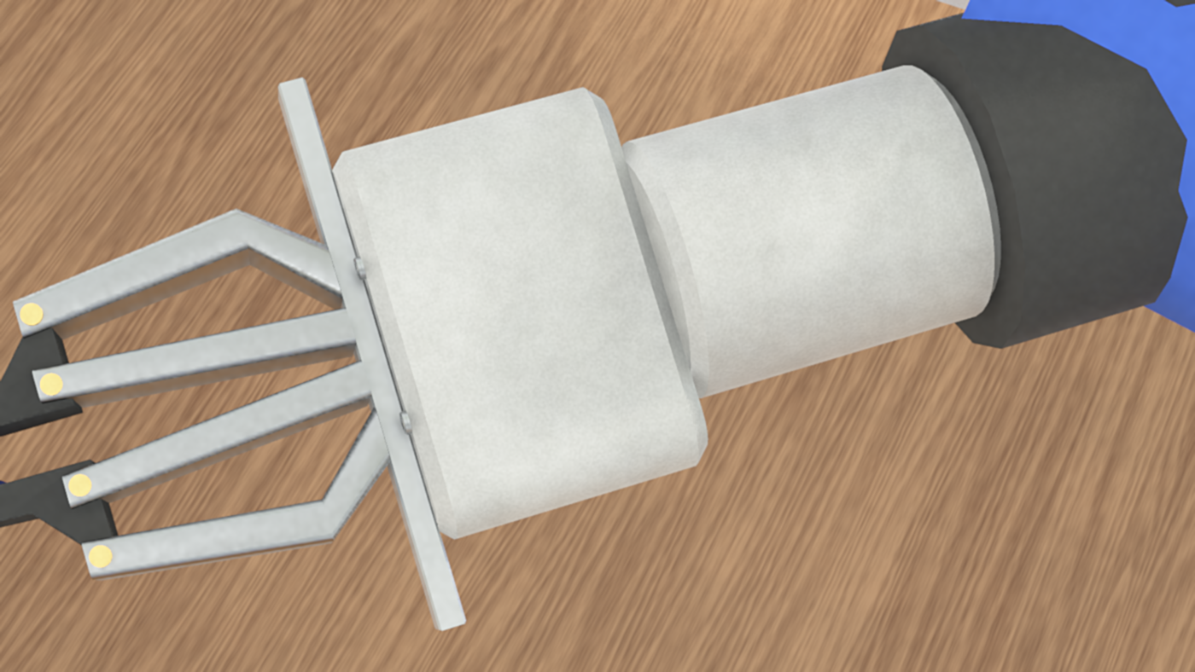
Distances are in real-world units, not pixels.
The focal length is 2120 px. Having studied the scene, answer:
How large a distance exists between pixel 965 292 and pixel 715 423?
92.1 centimetres

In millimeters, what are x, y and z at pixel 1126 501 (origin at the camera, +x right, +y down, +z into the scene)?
(334, 104, 1341)

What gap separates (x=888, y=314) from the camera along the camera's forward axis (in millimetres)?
457

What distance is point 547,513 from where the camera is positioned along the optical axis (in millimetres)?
1347

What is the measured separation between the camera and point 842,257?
446 millimetres

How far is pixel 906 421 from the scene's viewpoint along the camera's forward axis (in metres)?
1.377

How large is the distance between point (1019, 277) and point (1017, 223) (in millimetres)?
13

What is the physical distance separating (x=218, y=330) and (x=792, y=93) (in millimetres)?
442

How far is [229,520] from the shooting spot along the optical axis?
0.436 metres

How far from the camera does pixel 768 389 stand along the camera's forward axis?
4.570 ft

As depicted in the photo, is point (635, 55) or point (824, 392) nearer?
point (824, 392)

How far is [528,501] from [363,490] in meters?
0.035

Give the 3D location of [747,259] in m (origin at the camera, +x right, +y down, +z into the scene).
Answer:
(0.031, -0.016, 0.442)

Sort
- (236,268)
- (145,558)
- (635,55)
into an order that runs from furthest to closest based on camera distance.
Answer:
(635,55) > (236,268) > (145,558)

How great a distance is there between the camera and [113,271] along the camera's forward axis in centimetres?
43.8

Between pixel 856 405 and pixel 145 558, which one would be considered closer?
pixel 145 558

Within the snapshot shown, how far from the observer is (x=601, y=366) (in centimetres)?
44.9

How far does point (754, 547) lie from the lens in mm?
1330

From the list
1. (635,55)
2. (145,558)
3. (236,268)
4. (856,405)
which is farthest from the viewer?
(635,55)

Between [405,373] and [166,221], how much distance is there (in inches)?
42.20

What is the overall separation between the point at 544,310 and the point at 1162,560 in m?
0.953

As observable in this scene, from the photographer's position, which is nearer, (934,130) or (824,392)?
(934,130)

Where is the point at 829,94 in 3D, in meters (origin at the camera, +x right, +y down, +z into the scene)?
(0.051, -0.053, 0.464)
